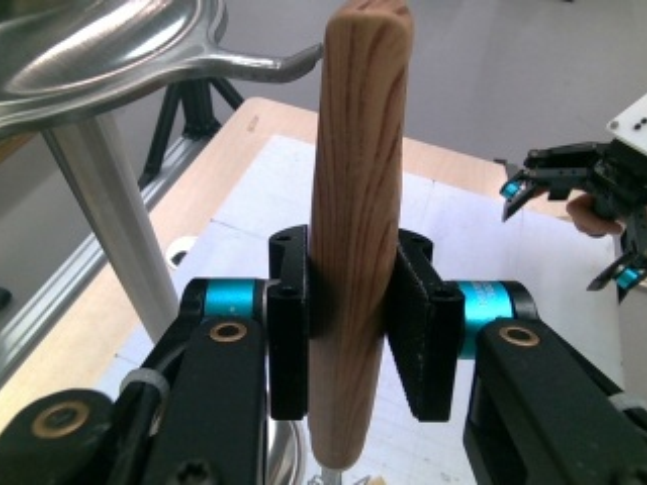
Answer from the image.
How far do you reckon the spot at pixel (x=205, y=360) is from the spot at pixel (x=166, y=172) (centimetres)? Round it. Reply in plain English.
Answer: It comes to 155 cm.
Depth of the spot at pixel (x=449, y=275) from the viewer (centimetres)? Round it. Reply in plain English.
Answer: I'd say 54 cm.
Camera-to-spot at pixel (x=205, y=360) range (centimetres)? Round it. Reply in plain English.
Answer: I'd say 6 cm.
depth of the spot at pixel (x=439, y=459)
In centimetres, please. Round it. Reply in plain English.
Answer: The camera is 41 cm from the spot at pixel (x=439, y=459).
what is distance between the spot at pixel (x=449, y=275) and the spot at pixel (x=548, y=100)
In centimetres, please. Round it. Reply in plain English.
Answer: 172 cm
Is the spot at pixel (x=389, y=41) more remote from the camera than the spot at pixel (x=154, y=164)? True or false?
Answer: False.
How far back from the lens is the spot at pixel (x=548, y=100) (centimetres)? Round it. Reply in plain English.
Answer: Roughly 191 cm.
